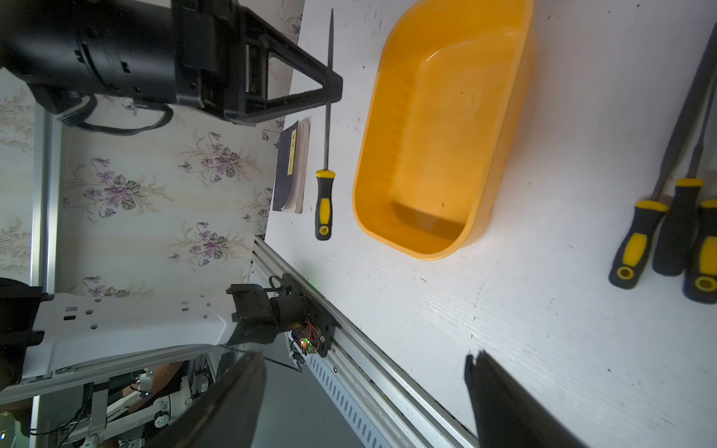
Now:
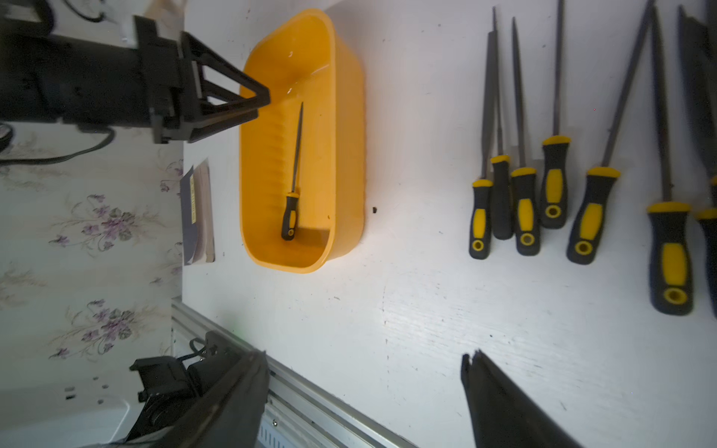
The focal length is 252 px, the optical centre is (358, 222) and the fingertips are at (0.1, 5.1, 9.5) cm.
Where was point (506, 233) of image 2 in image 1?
[673, 269]
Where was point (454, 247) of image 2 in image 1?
[588, 267]
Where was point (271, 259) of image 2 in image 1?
[379, 231]
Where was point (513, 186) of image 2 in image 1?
[700, 219]
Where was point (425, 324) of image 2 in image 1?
[523, 334]
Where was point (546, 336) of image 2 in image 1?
[692, 395]
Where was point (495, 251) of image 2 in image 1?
[647, 284]
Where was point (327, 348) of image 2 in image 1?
[401, 321]
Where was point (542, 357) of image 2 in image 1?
[677, 414]
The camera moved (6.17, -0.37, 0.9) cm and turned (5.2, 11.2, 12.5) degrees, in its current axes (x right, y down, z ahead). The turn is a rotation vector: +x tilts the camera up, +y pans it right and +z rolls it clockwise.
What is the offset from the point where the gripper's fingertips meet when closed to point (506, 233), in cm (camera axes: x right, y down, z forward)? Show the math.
In image 1: (673, 269)
Lens distortion: small
With the camera's turn undone = (673, 269) rotated by (-5.2, -11.2, -12.5) degrees = (577, 229)
Parallax in x = 577 - 506 = 71 px
Pixels from centre = 577 - 358 = 219 px
Depth = (focal length × move right - pixels from centre × move ahead) / parallax = (252 × 6.17 - 219 × 0.9) / 71 = (1554.84 - 197.1) / 71 = 1357.74 / 71 = 19.1 cm
Right of the camera = (x - centre x) × depth / focal length = (506 - 358) × 19.1 / 252 = 11.2 cm
Down from the camera = (y - centre y) × depth / focal length = (233 - 222) × 19.1 / 252 = 0.8 cm
From the fingertips = (right, down, depth) - fingertips = (11.2, 0.8, 19.1) - (0.1, 5.1, 9.5) = (11.1, -4.3, 9.6) cm
Between the fingers? no
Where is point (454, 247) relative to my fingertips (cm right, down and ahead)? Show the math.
In image 1: (588, 267)
Lens distortion: small
With the camera's turn undone = (588, 267) rotated by (-5.2, -11.2, -12.5) degrees = (518, 243)
Parallax in x = 518 - 454 = 64 px
Pixels from centre = 518 - 358 = 160 px
Depth = (focal length × move right - pixels from centre × move ahead) / parallax = (252 × 6.17 - 160 × 0.9) / 64 = (1554.84 - 144) / 64 = 1410.84 / 64 = 22.0 cm
Right of the camera ≈ 8.4 cm
Down from the camera ≈ 2.0 cm
From the fingertips = (right, down, depth) - fingertips = (8.4, 2.0, 22.0) - (0.1, 5.1, 9.5) = (8.3, -3.1, 12.5) cm
Between the fingers? no
